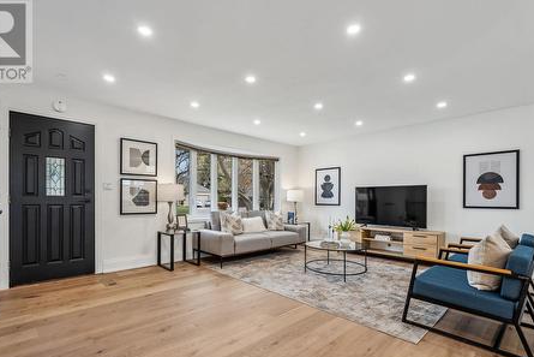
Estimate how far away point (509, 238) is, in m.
2.771
